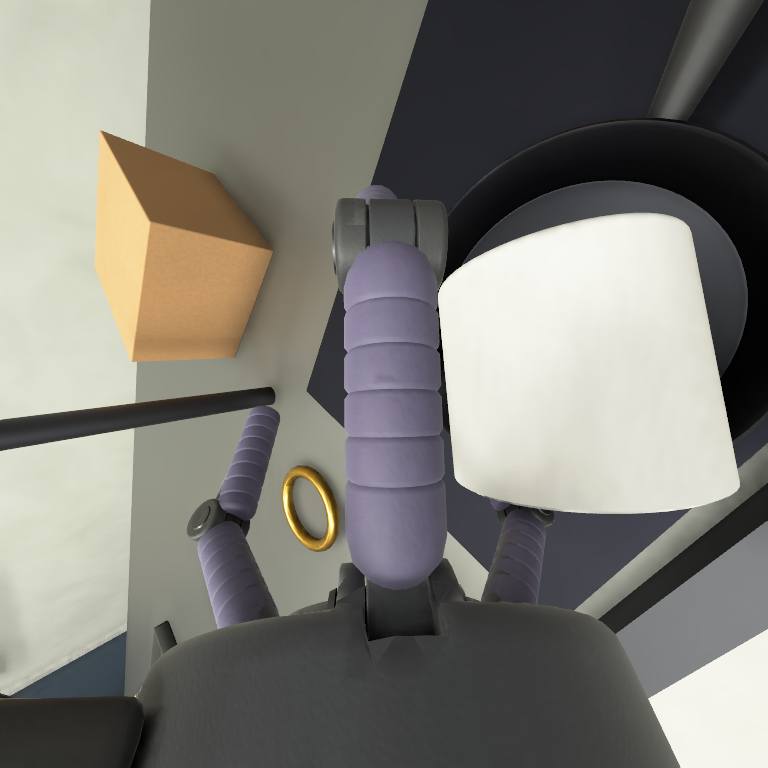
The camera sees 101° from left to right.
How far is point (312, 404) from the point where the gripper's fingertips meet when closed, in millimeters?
291

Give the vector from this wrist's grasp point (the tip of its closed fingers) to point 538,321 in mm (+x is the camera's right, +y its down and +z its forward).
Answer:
(54, -12, -30)

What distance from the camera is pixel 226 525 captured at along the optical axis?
10.5cm

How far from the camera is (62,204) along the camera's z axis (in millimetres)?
1092

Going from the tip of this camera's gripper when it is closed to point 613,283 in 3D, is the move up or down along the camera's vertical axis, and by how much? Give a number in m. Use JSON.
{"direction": "up", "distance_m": 0.022}

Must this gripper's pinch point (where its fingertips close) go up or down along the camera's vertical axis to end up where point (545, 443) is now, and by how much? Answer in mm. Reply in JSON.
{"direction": "down", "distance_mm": 27}

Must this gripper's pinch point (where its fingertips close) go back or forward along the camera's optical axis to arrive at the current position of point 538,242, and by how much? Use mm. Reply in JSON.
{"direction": "back", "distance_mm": 30}

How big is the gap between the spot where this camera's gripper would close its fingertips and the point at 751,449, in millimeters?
182

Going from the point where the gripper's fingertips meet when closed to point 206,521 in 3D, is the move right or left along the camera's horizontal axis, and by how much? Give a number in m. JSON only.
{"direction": "left", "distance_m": 0.055}

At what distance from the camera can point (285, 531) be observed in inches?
19.00

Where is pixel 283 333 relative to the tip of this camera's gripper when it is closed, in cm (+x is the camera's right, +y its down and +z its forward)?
(-13.3, -6.1, 30.0)

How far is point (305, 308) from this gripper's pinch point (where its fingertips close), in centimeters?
29.3

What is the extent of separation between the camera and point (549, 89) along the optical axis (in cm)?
18.3

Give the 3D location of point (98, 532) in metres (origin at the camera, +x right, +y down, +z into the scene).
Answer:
(-1.740, 0.905, 1.915)

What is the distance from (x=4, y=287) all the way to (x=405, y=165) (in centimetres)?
160.9

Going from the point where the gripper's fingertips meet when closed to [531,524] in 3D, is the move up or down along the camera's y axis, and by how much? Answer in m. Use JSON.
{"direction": "down", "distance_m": 0.056}

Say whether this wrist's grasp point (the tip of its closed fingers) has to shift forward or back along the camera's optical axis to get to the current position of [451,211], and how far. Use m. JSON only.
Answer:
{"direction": "forward", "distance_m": 0.061}

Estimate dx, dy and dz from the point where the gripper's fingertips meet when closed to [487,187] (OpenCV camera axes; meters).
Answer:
(0.064, -0.106, 0.051)

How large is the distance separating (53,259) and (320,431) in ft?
4.756

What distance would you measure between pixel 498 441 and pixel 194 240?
1.302ft
